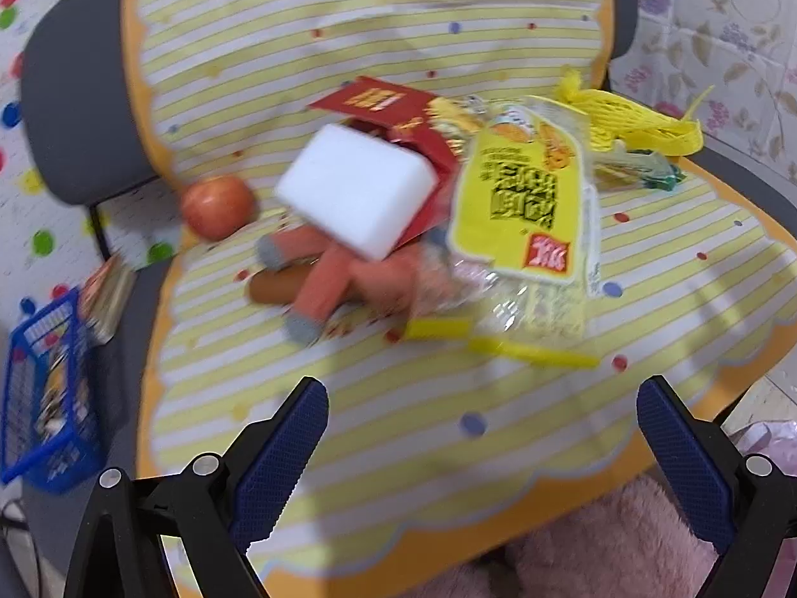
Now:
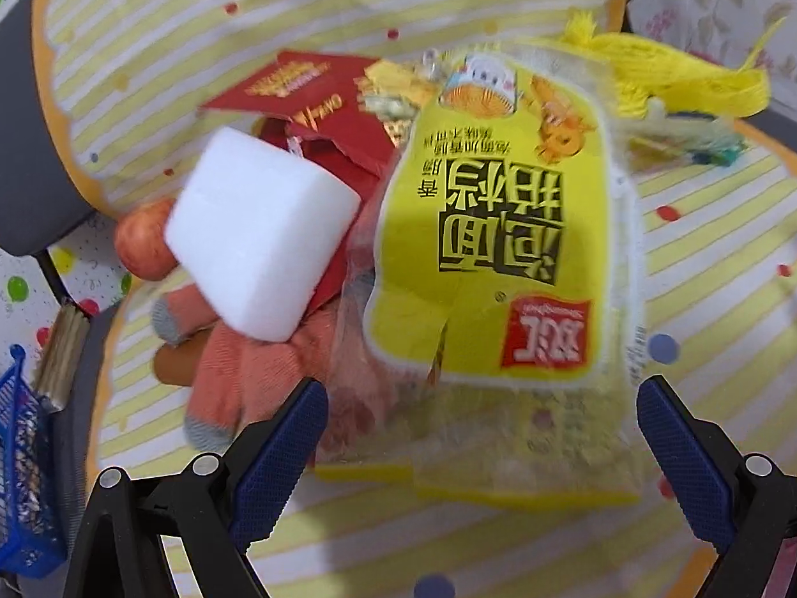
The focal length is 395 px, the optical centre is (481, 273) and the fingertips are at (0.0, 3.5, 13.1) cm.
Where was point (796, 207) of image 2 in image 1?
[719, 218]
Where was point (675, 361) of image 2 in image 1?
[619, 297]
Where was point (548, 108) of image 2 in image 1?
[550, 141]
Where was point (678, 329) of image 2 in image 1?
[623, 280]
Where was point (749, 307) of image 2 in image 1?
[673, 274]
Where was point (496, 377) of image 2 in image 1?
[521, 270]
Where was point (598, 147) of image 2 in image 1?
[576, 165]
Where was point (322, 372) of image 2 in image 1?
[410, 277]
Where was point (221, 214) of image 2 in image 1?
[341, 179]
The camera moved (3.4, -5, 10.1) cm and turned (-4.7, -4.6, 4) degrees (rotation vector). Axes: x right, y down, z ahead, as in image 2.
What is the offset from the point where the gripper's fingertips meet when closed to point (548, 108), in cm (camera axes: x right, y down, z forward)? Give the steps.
Match in image 1: (550, 141)
Lens distortion: small
With the camera's turn undone = (550, 141) rotated by (4.7, 4.6, -4) degrees = (575, 95)
Shift in x = 575 - 548 = 27 px
Pixels from centre = 575 - 481 = 94 px
Depth = (focal length · move right - pixels from centre · move ahead) / shift = (395 · 3.4 - 94 · 10.1) / 27 = (1343 - 949.4) / 27 = 393.6 / 27 = 14.6 cm
Right of the camera ≈ 2.7 cm
Down from the camera ≈ -6.5 cm
From the fingertips = (right, down, depth) - fingertips = (2.7, -6.5, 14.6) - (0.0, 3.5, 13.1) = (2.7, -10.0, 1.5) cm
Would the fingertips close on that exact spot? no
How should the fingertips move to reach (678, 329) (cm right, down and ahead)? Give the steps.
Match in image 1: (623, 280)
Lens distortion: noticeable, but triangulation still works here
With the camera's turn undone = (623, 280) rotated by (4.7, 4.6, -4) degrees = (659, 236)
Shift in y = 236 - 329 = -93 px
Pixels from centre = 236 - 273 = -37 px
Depth = (focal length · move down - pixels from centre · move ahead) / shift = (395 · (-5) - (-37) · 10.1) / (-93) = (-1975 - (-373.7)) / (-93) = -1601.3 / (-93) = 17.2 cm
Right of the camera ≈ 9.4 cm
Down from the camera ≈ 2.7 cm
From the fingertips = (right, down, depth) - fingertips = (9.4, 2.7, 17.2) - (0.0, 3.5, 13.1) = (9.4, -0.8, 4.1) cm
Would the fingertips close on that exact spot? no
